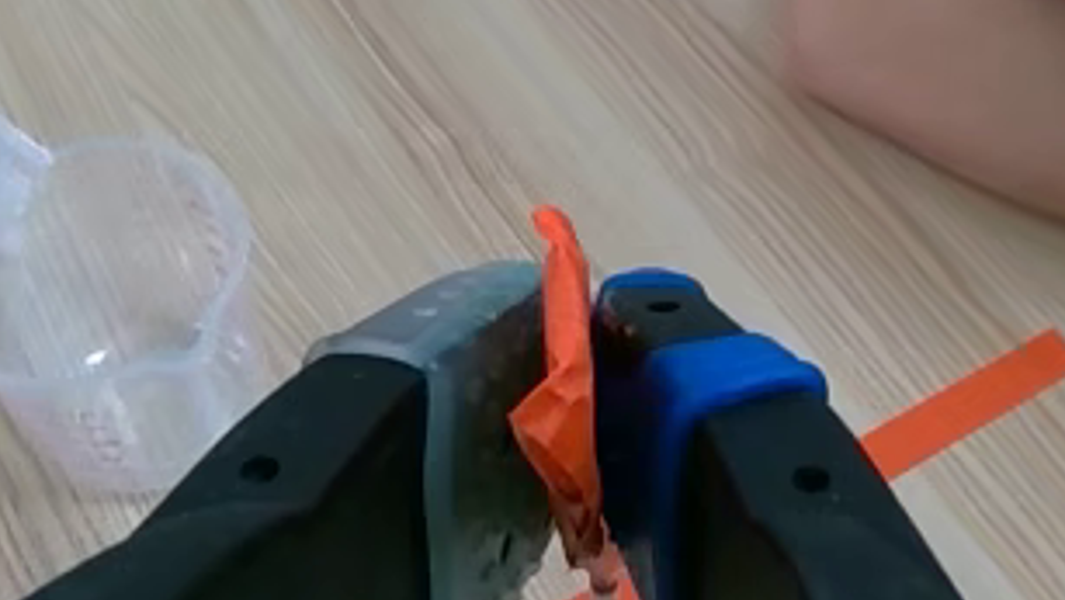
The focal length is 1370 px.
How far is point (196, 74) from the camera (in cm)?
56.7
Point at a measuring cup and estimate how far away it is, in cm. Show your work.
Location: (81, 279)
Opposite edges: (91, 140), (91, 487)
Span in pixels = 487 - 140 = 347 px
Physical span ~ 11.0 cm
Distance = focal length * physical span / span in pixels = 1370 * 11.0 / 347 = 43.4 cm
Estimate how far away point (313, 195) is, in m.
0.533
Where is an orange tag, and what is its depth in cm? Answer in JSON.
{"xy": [553, 424], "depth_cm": 11.1}
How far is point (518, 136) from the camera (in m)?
0.562
